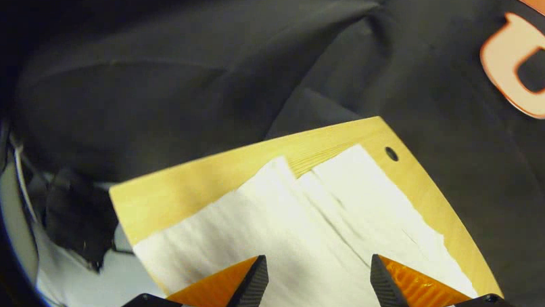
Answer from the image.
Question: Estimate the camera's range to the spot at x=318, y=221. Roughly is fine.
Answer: 26 centimetres

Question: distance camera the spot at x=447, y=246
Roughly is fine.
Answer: 31 centimetres

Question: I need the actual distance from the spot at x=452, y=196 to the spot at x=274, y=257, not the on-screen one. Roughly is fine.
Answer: 60 centimetres

